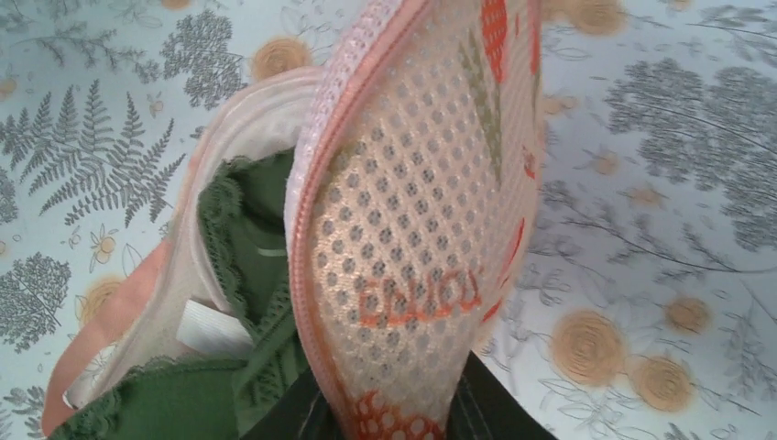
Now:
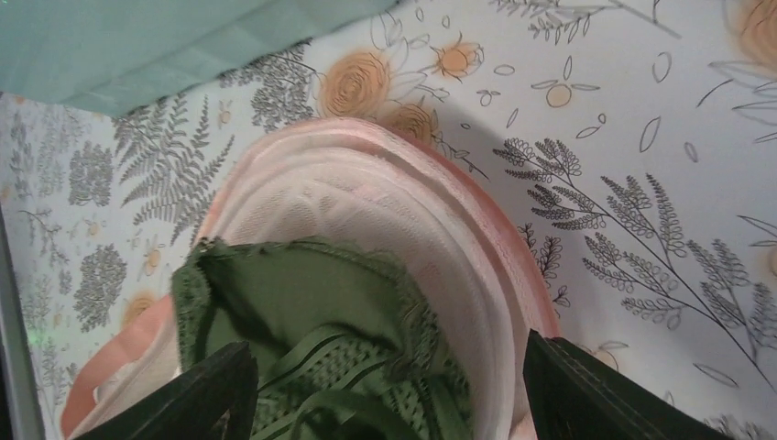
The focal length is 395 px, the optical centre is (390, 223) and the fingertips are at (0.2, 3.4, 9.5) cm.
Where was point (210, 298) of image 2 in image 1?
[239, 206]
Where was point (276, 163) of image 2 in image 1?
[251, 111]
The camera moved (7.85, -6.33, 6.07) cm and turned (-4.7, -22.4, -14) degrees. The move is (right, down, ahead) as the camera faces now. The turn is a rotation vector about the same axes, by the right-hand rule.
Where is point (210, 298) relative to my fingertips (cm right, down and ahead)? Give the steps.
In image 1: (239, 206)
Lens distortion: small
With the camera's turn undone = (239, 206) rotated by (4.7, 22.4, 14) degrees = (410, 159)
Disparity in x = 410 − 210 = 200 px
Pixels from centre = 410 − 390 = 20 px
Depth = (focal length × move right − pixels from centre × move ahead) / disparity = (395 × 7.85 − 20 × 6.07) / 200 = (3100.75 − 121.4) / 200 = 2979.35 / 200 = 14.9 cm
Right of the camera = (x − centre x) × depth / focal length = (210 − 390) × 14.9 / 395 = -6.8 cm
Down from the camera = (y − centre y) × depth / focal length = (298 − 223) × 14.9 / 395 = 2.8 cm
Offset = (right, down, depth) − fingertips = (-6.8, 2.8, 14.9) − (0.2, 3.4, 9.5) = (-7.0, -0.6, 5.4) cm
Is that point where the fingertips would close? no
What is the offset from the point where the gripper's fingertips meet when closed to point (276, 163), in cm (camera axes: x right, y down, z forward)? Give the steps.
In image 1: (251, 111)
Lens distortion: small
With the camera's turn undone = (251, 111) rotated by (4.7, 22.4, 14) degrees = (442, 69)
Disparity in x = 442 − 276 = 166 px
Pixels from centre = 442 − 390 = 52 px
Depth = (focal length × move right − pixels from centre × move ahead) / disparity = (395 × 7.85 − 52 × 6.07) / 166 = (3100.75 − 315.64) / 166 = 2785.11 / 166 = 16.8 cm
Right of the camera = (x − centre x) × depth / focal length = (276 − 390) × 16.8 / 395 = -4.8 cm
Down from the camera = (y − centre y) × depth / focal length = (163 − 223) × 16.8 / 395 = -2.6 cm
Offset = (right, down, depth) − fingertips = (-4.8, -2.6, 16.8) − (0.2, 3.4, 9.5) = (-5.0, -6.0, 7.3) cm
Is that point where the fingertips would close? no
